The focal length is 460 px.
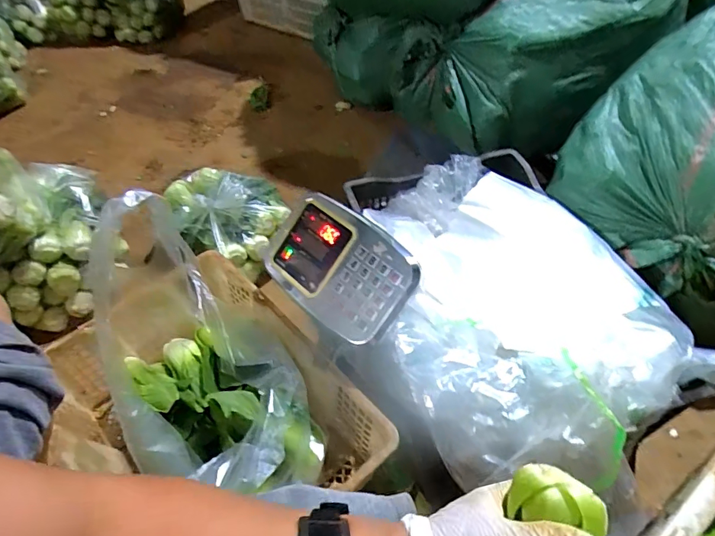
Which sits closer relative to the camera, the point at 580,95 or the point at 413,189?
the point at 413,189

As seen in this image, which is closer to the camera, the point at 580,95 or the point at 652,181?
the point at 652,181

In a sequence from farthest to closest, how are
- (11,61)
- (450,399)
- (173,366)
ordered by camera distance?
1. (11,61)
2. (173,366)
3. (450,399)

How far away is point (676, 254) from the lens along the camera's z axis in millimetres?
825

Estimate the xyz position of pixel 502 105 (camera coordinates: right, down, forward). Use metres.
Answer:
(0.316, -0.356, 1.017)

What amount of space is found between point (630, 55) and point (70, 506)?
4.328 feet

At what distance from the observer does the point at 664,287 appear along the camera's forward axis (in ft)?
2.759

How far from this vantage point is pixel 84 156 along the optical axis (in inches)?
54.82

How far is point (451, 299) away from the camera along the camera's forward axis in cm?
84.5

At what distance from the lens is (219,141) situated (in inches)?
55.31

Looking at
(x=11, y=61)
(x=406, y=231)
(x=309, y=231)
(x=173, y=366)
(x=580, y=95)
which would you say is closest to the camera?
(x=309, y=231)

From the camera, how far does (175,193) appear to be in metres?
1.029

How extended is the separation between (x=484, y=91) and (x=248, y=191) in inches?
22.33

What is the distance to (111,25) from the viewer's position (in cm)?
181.7

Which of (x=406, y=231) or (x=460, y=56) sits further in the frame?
(x=460, y=56)

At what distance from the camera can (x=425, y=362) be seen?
25.83 inches

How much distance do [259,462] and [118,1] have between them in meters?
1.890

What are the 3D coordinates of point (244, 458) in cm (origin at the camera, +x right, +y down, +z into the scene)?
(-12.7, 21.2, 50.7)

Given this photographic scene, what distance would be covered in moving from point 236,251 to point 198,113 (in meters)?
0.859

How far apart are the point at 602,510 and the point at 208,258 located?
2.234 feet

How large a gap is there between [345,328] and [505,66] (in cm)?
70.1

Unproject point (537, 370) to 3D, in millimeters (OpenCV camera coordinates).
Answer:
(244, 139, 633)

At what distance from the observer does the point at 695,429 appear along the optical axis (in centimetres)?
85.6
